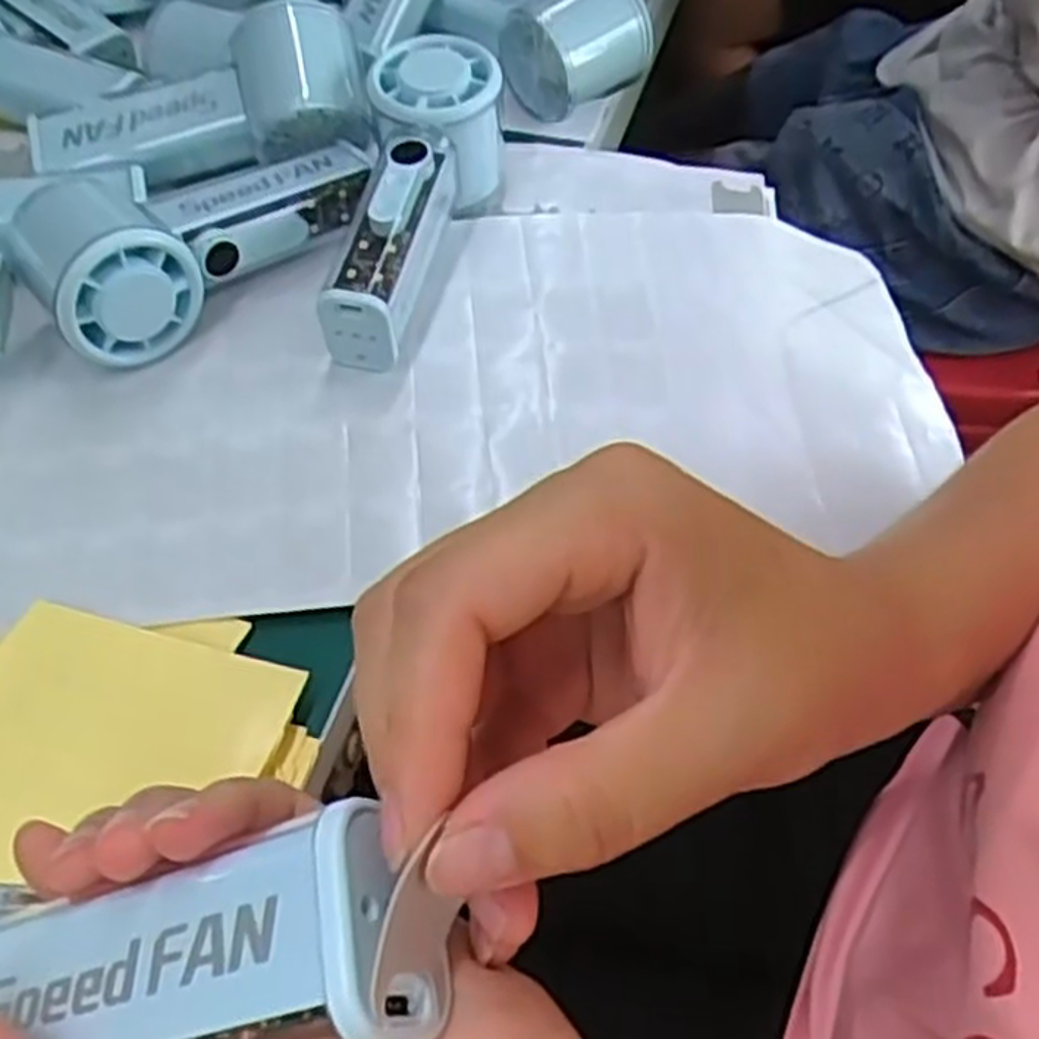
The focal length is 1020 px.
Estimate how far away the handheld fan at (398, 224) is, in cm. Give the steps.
Edges: (455, 35), (381, 372)
Real size ≈ 14.6 cm
Size in the image = sqrt((455 - 381)^2 + (372 - 35)^2) = 345 px
Depth = focal length * real size / size in the image = 1020 * 14.6 / 345 = 43.2 cm
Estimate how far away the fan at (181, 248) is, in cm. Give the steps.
Edges: (0, 252), (353, 216)
Real size ≈ 15.2 cm
Size in the image = sqrt((353 - 0)^2 + (252 - 216)^2) = 355 px
Depth = focal length * real size / size in the image = 1020 * 15.2 / 355 = 43.7 cm
